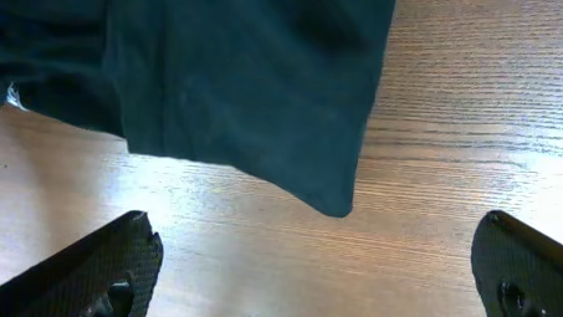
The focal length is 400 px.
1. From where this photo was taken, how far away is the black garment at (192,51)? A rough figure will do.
24 cm
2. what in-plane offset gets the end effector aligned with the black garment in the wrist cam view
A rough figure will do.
left: 7 cm / up: 2 cm
